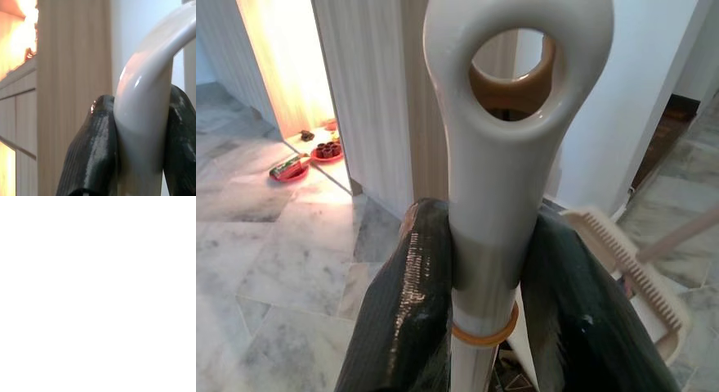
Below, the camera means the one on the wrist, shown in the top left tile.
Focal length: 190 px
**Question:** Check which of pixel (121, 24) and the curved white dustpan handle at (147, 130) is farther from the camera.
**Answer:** pixel (121, 24)

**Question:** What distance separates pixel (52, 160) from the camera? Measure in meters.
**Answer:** roughly 0.863 meters

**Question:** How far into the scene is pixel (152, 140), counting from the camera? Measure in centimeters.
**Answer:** roughly 6.5 centimeters

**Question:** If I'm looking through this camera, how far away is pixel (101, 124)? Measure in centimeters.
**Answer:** roughly 6.4 centimeters

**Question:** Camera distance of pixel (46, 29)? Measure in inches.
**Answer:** roughly 31.4 inches

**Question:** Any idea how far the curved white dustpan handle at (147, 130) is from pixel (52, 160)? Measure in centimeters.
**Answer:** roughly 87.4 centimeters

